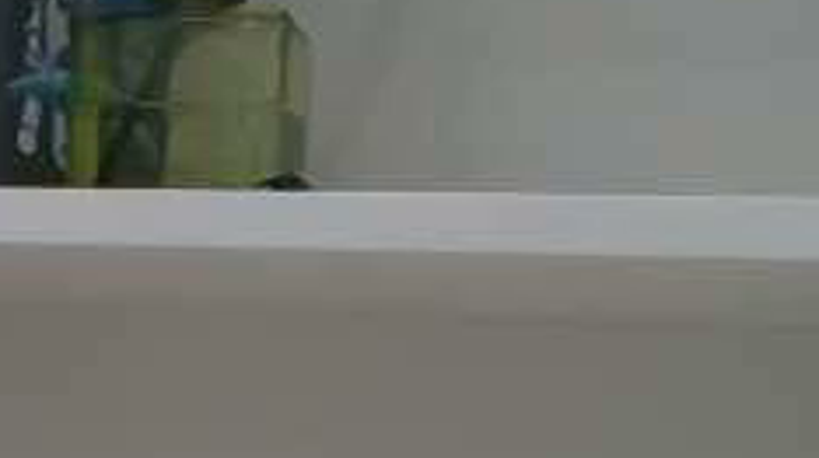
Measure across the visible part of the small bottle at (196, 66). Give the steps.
Physical span ≈ 9.2 cm
Edge pixels: (78, 66), (309, 66)
Apparent span = 309 - 78 = 231 px
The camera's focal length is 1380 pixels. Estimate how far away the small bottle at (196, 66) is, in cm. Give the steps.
Depth = focal length · physical span / apparent span = 1380 · 9.2 / 231 = 55.0 cm
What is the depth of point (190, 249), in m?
0.431
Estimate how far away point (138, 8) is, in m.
0.603
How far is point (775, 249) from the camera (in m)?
0.385
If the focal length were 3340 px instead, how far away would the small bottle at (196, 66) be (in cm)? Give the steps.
Depth = focal length · physical span / apparent span = 3340 · 9.2 / 231 = 133.0 cm
